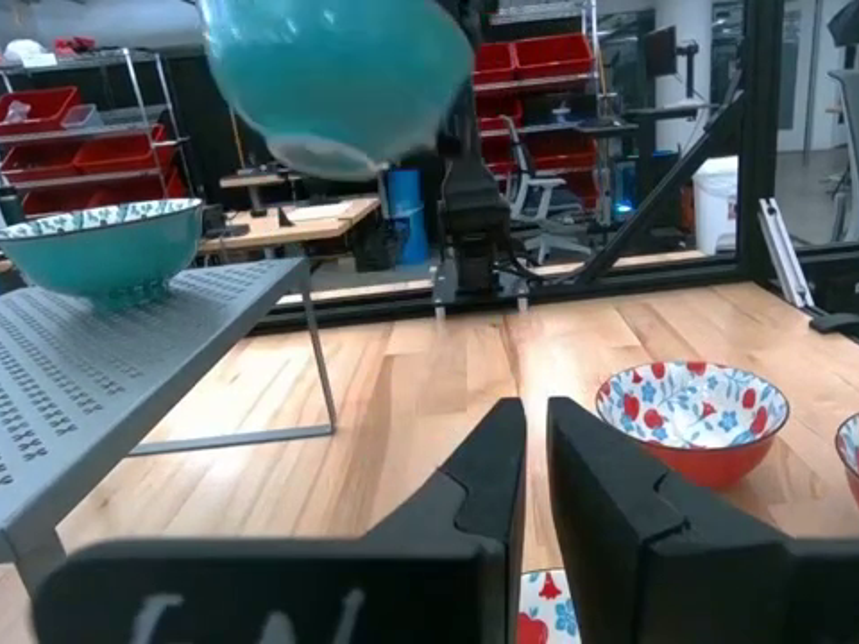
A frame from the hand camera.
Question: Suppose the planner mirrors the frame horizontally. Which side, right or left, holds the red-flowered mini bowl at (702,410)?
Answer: left

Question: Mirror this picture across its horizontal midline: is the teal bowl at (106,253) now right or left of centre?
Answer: left

